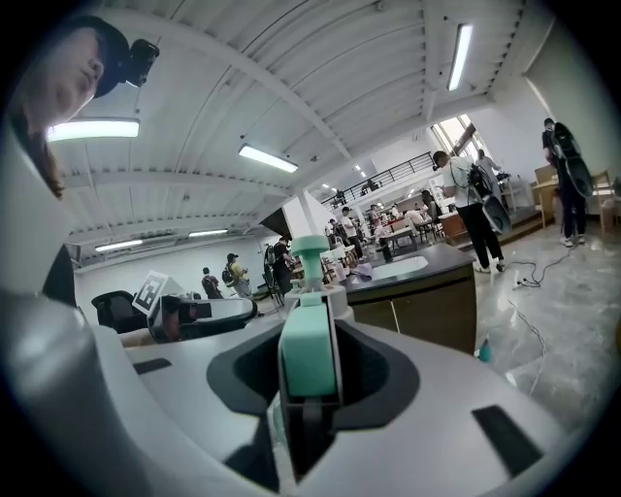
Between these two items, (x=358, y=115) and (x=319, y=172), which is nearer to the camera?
(x=358, y=115)

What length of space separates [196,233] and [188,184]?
1950mm

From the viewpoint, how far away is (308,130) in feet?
6.757

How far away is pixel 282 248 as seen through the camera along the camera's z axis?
2971 millimetres

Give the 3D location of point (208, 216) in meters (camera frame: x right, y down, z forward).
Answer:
(-2.904, -0.836, 3.566)

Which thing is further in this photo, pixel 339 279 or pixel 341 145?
pixel 341 145

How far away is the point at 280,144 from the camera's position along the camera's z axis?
2.170 m

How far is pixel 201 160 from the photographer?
1750 mm

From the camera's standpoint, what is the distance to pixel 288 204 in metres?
4.577

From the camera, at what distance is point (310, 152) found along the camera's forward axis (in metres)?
2.698

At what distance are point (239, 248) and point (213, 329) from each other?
18.597ft

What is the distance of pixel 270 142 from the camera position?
2.039 meters

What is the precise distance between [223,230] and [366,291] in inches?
182.13

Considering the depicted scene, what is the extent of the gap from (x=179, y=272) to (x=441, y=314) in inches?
224.80

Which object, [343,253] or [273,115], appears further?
[343,253]

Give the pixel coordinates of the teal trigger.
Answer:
(308, 351)

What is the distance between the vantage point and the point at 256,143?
6.393 feet

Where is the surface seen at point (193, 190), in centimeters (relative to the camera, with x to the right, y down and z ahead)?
(-231.3, -109.7, 230.7)
